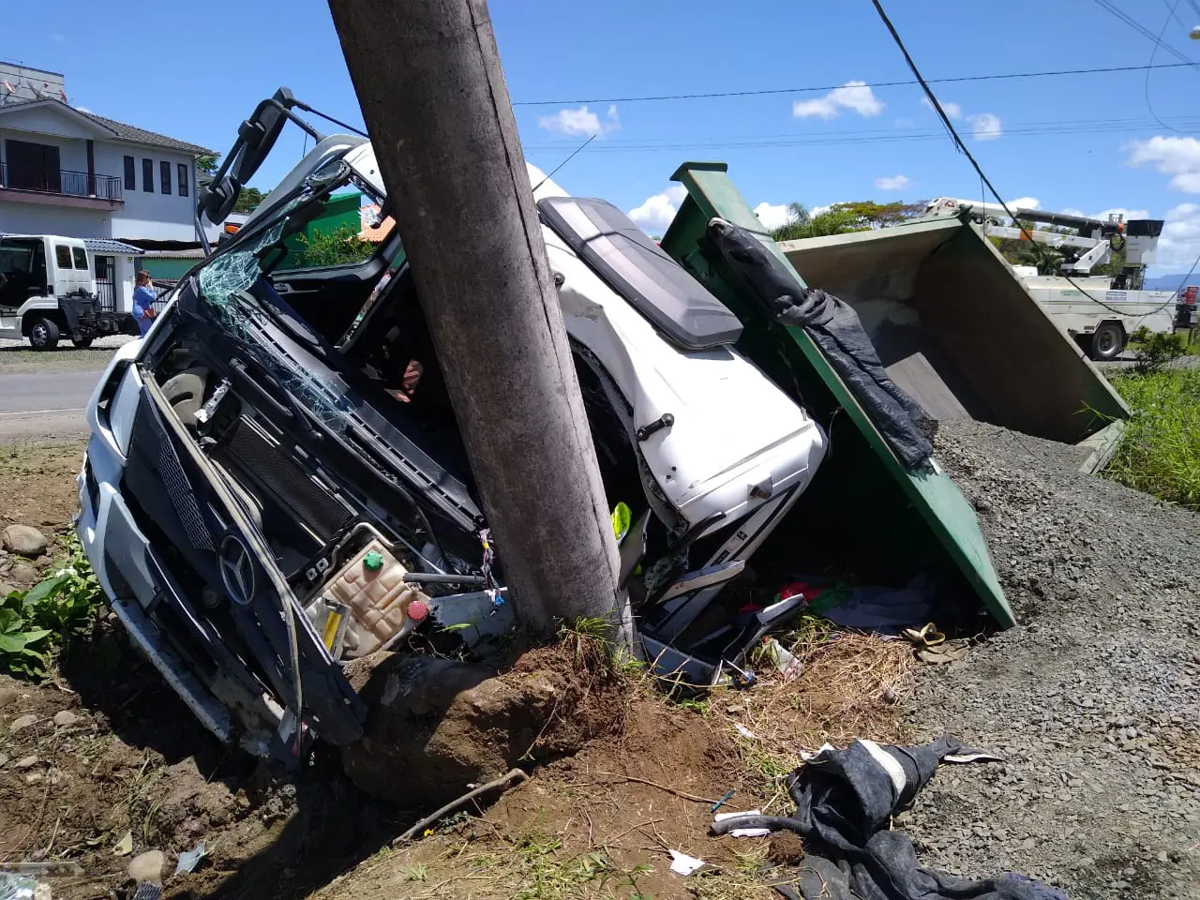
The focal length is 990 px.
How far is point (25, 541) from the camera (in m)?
5.195
